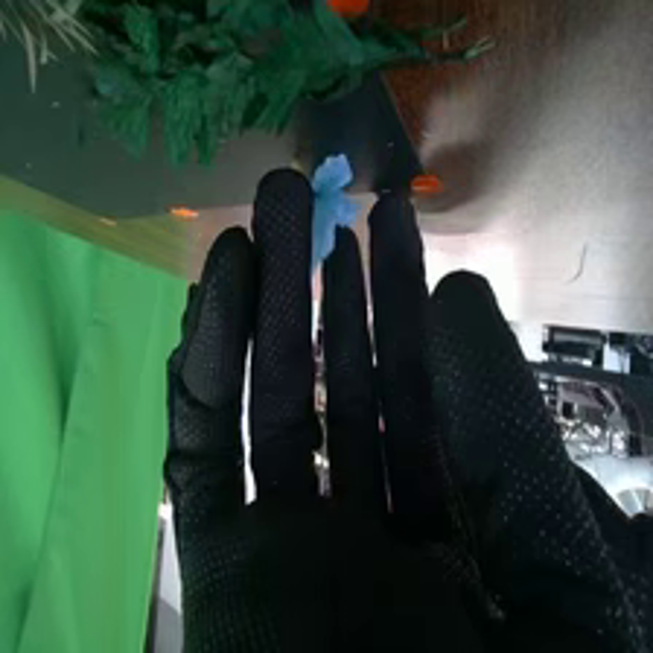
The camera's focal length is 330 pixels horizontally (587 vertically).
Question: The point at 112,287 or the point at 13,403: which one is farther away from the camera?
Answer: Ranking the point at 112,287 and the point at 13,403 by depth, the farther comes out as the point at 112,287.

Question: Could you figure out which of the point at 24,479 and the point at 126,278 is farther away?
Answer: Of the pair the point at 24,479 and the point at 126,278, the one farther out is the point at 126,278.

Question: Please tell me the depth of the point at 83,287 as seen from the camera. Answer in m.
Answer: The distance from the camera to the point at 83,287 comes out to 1.072 meters.

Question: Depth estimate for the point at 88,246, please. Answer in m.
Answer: The distance between the lens and the point at 88,246 is 1.083 meters.

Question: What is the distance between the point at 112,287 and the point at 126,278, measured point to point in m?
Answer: From the point at 112,287 to the point at 126,278 it is 0.049 meters.

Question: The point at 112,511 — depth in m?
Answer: In camera coordinates, the point at 112,511 has a depth of 1.137 meters.

